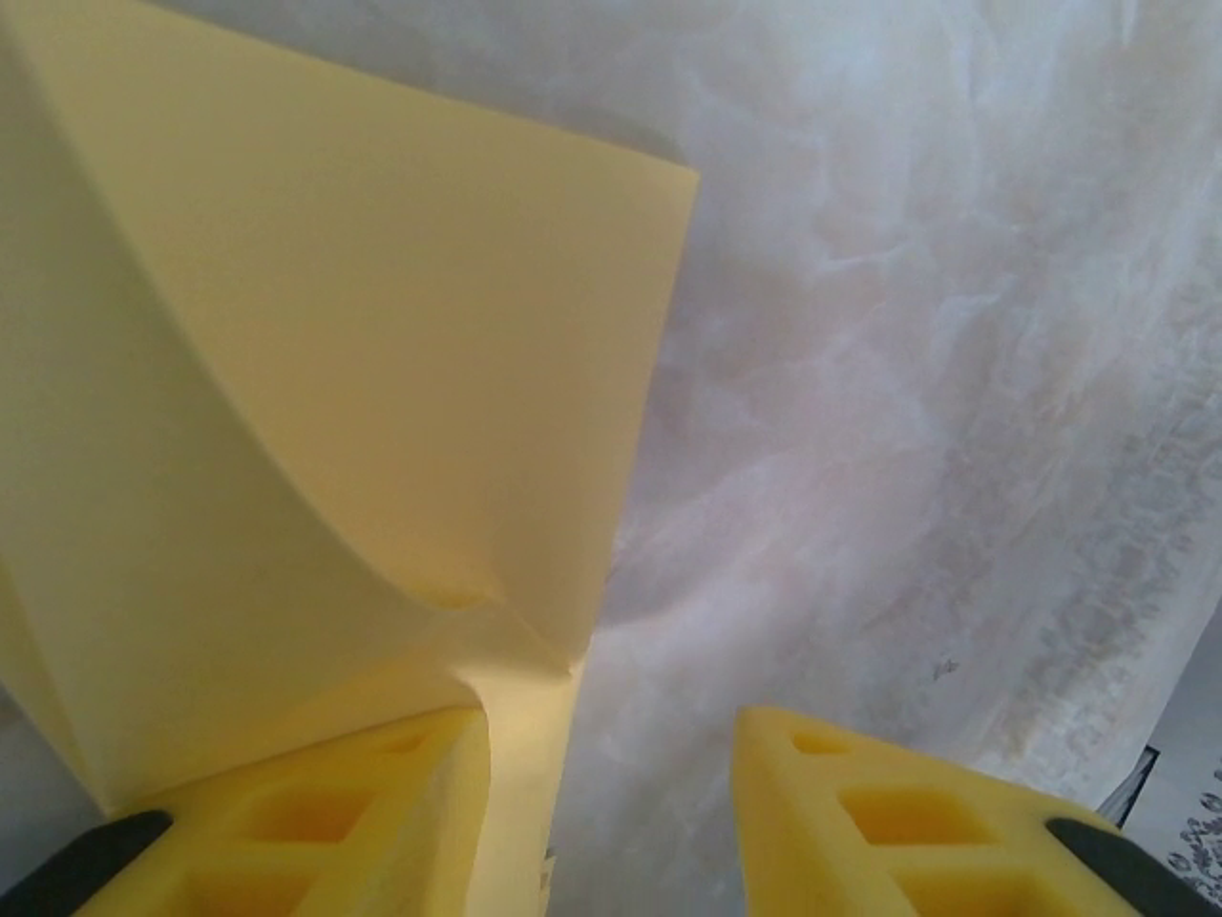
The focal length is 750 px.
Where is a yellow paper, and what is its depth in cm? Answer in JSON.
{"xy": [333, 314], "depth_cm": 6.3}
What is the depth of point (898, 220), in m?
0.11
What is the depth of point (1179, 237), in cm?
18.9
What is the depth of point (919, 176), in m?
0.11
